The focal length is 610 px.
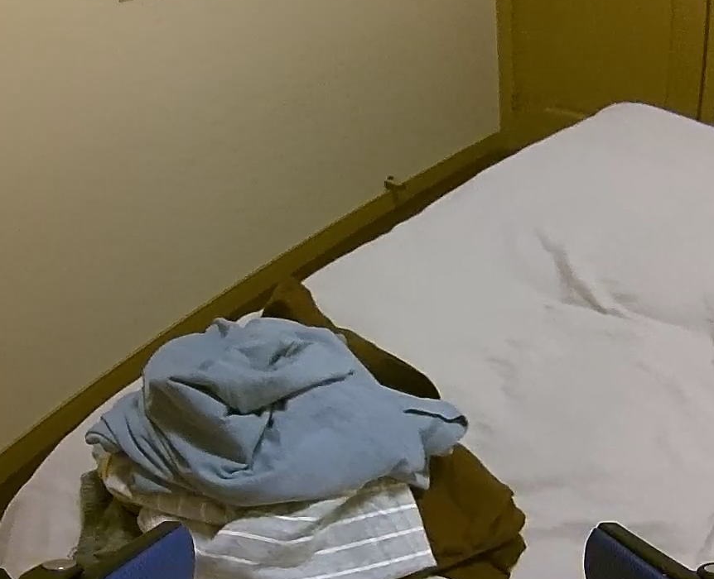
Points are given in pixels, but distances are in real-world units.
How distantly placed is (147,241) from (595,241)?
1.134 meters

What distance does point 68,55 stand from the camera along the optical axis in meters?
1.206

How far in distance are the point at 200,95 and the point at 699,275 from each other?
1236 millimetres

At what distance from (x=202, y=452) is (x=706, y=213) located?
0.830m

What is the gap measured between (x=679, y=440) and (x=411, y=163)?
1771mm

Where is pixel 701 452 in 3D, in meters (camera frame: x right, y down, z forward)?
(0.335, 0.148, 0.521)

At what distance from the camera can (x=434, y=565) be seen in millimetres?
415

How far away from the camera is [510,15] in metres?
2.246

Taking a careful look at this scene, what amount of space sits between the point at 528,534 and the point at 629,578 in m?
0.417

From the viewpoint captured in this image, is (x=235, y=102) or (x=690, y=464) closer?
(x=690, y=464)

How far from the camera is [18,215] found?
1255mm

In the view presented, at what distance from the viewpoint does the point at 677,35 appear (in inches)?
73.46

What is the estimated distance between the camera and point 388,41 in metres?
1.898

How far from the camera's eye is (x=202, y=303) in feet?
5.763

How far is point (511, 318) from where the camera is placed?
0.714 metres

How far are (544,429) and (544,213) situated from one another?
417 mm

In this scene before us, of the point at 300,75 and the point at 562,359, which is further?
the point at 300,75

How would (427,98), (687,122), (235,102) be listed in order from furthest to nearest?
(427,98), (235,102), (687,122)

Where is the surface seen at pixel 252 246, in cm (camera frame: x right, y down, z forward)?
(-30.7, -12.9, 181.5)

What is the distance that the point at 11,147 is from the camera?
1187 millimetres

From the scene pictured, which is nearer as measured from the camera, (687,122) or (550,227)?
(550,227)

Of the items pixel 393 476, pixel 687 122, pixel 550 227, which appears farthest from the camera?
pixel 687 122

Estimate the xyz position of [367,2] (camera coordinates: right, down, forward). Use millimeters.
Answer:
(24, -891, 1775)
